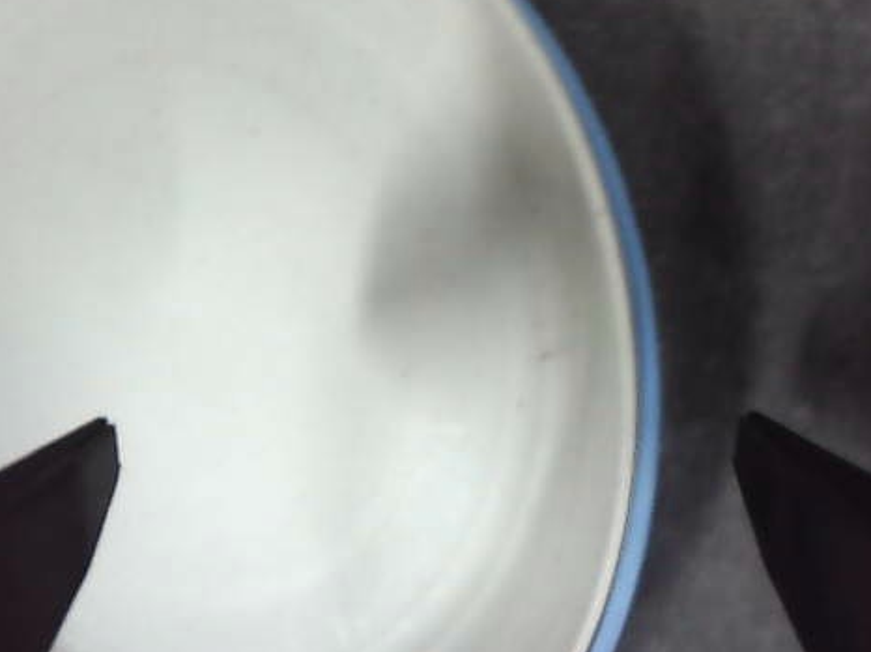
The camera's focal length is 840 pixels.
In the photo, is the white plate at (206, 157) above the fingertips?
yes
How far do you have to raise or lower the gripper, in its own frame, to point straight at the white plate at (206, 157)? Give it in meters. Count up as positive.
0.023
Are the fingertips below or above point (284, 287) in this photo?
below
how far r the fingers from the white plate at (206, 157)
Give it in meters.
0.088
